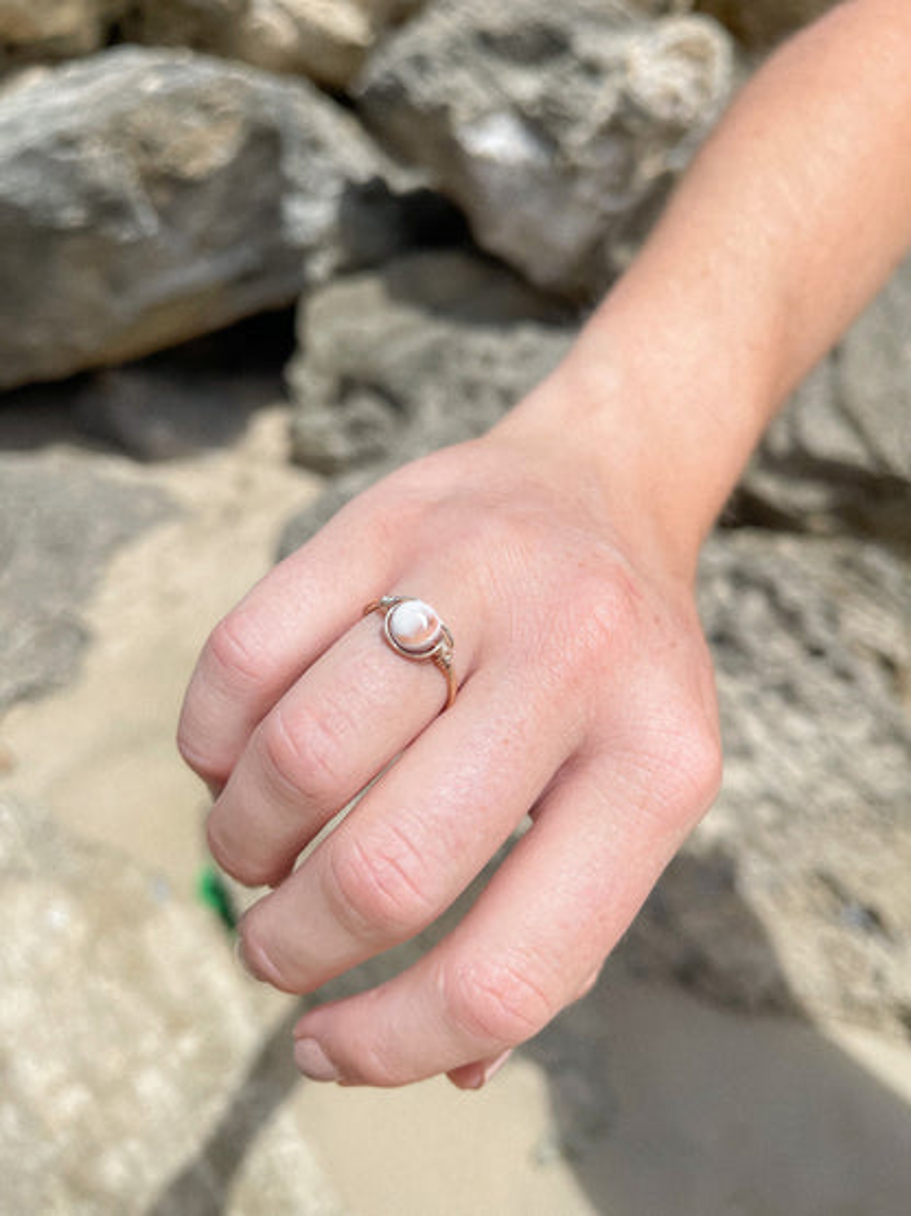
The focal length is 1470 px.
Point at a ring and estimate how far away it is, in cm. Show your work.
Position in the image: (417, 634)
Opposite edges: (384, 597), (456, 691)
Apparent span = √((456 - 384)² + (691 - 597)²) = 118 px
True span ≈ 1.9 cm
Distance = focal length × true span / apparent span = 1470 × 1.9 / 118 = 23.7 cm
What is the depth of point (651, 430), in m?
0.296
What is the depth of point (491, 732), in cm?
23.1
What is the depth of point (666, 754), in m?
0.241
